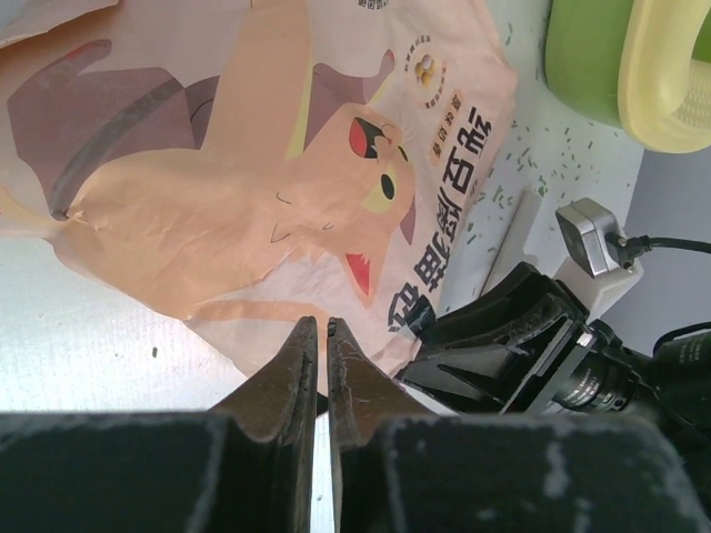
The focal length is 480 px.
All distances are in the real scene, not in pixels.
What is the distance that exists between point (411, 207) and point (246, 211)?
3.63 inches

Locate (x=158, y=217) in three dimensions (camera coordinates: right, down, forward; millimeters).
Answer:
(-72, -18, 169)

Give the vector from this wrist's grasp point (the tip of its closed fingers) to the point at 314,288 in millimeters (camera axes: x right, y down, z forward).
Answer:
(-9, -8, 77)

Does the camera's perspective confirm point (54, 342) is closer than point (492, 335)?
Yes

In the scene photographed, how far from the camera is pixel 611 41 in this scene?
0.348 m

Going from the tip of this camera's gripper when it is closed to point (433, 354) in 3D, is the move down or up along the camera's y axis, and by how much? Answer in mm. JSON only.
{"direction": "down", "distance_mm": 37}

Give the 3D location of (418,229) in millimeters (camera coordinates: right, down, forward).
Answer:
(32, -20, 253)

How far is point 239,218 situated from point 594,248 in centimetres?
22.3

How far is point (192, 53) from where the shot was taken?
0.158 m

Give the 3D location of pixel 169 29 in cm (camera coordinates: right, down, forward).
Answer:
(-6.2, -7.9, 15.4)

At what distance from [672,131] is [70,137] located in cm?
42.7

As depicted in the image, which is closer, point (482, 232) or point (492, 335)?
point (492, 335)

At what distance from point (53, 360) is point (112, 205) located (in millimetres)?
103

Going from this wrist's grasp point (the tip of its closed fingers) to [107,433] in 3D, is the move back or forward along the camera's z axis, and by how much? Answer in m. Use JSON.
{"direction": "back", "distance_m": 0.117}

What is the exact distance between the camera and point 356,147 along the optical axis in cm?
21.1

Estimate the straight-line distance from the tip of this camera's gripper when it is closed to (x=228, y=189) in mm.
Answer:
67

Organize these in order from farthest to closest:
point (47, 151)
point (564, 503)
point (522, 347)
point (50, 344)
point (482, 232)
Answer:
point (482, 232) > point (522, 347) > point (50, 344) > point (47, 151) > point (564, 503)

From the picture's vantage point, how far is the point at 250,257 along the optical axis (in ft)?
0.658

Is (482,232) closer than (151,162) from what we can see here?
No

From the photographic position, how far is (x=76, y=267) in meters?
0.201

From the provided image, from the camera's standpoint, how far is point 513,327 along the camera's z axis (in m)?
0.302

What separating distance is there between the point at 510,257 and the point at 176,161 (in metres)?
0.369

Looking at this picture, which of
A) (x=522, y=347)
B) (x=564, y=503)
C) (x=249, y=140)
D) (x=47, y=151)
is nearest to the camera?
(x=564, y=503)

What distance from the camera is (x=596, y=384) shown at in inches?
12.24

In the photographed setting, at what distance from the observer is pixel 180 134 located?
0.160 m

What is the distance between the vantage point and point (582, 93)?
15.38 inches
